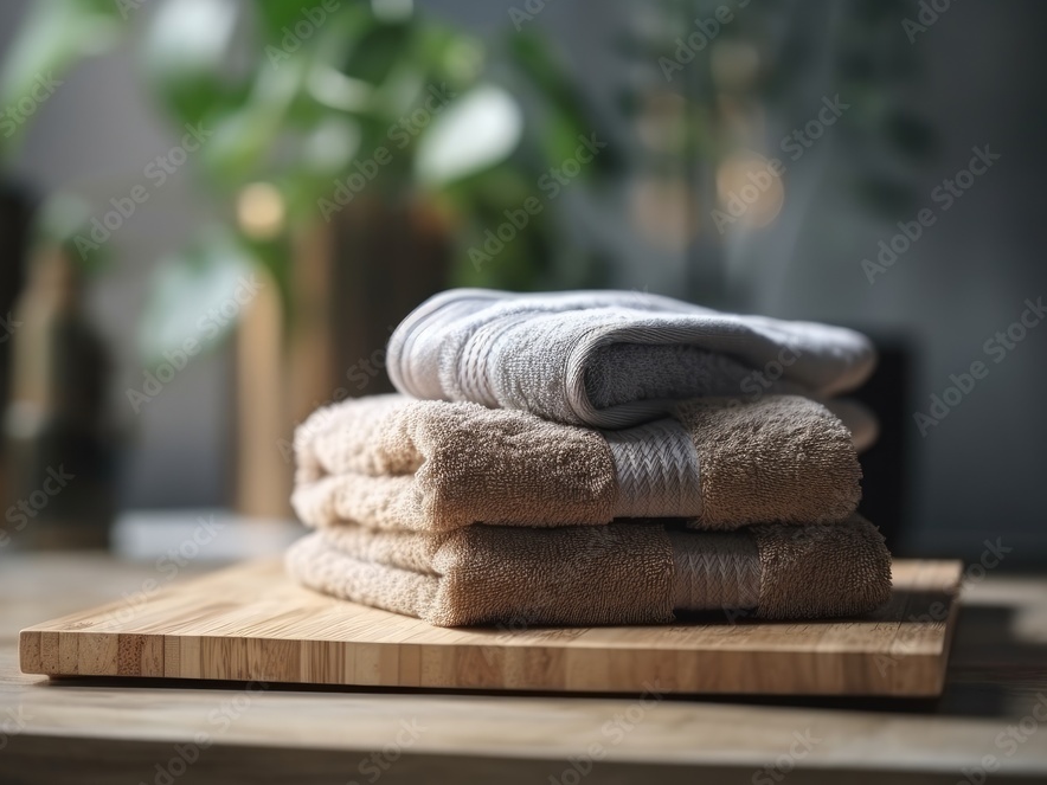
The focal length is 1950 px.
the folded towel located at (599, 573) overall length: 25cm
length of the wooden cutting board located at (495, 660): 37cm
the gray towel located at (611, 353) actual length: 21cm
